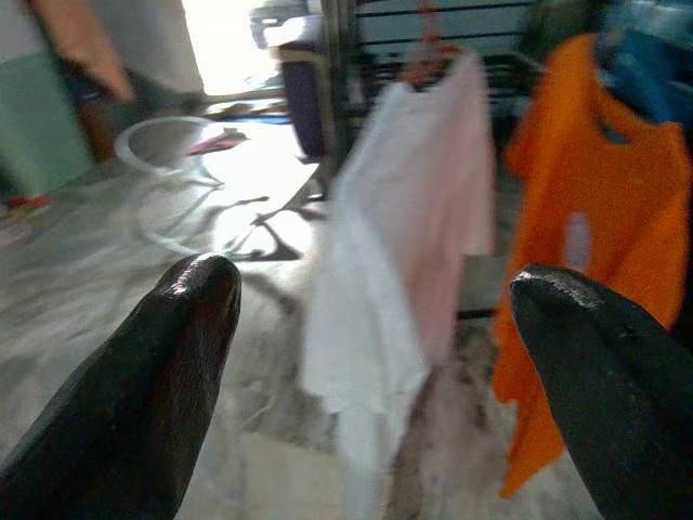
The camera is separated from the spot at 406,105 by 42.8cm.
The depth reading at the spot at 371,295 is 40.8cm.
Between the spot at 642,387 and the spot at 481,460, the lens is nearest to the spot at 642,387.
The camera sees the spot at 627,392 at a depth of 6.4cm.
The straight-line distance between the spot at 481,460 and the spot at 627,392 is 94.1cm.
